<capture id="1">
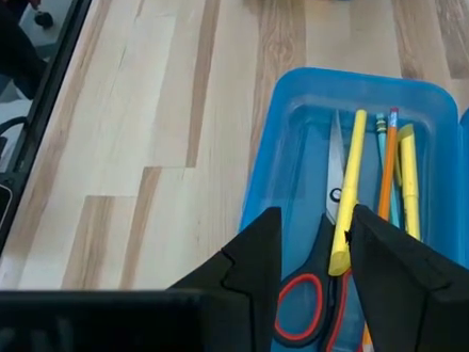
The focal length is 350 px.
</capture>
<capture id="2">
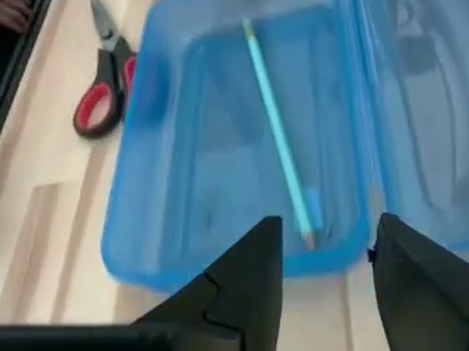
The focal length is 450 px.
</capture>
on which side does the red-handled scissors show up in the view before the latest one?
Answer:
right
